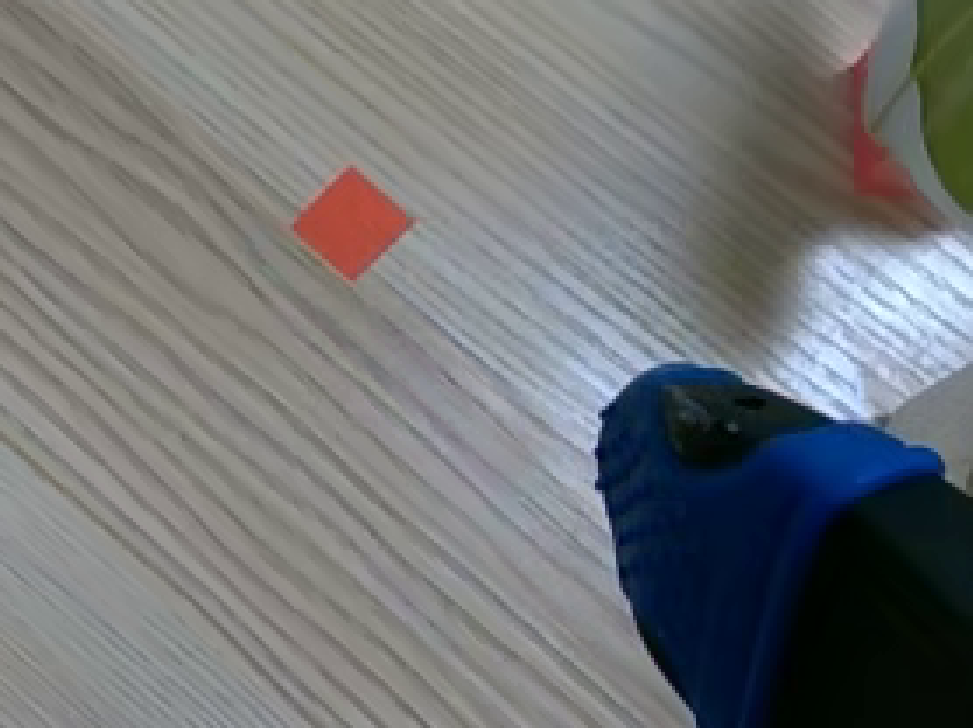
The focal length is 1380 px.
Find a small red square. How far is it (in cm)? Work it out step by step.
Position in the image: (351, 218)
Opposite edges: (321, 193), (382, 255)
Apparent span = sqrt((382 - 321)^2 + (255 - 193)^2) = 87 px
Actual span: about 2.0 cm
Distance from the camera = focal length * actual span / apparent span = 1380 * 2.0 / 87 = 31.7 cm
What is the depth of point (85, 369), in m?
0.300
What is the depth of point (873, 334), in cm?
31.4
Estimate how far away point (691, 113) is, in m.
0.324
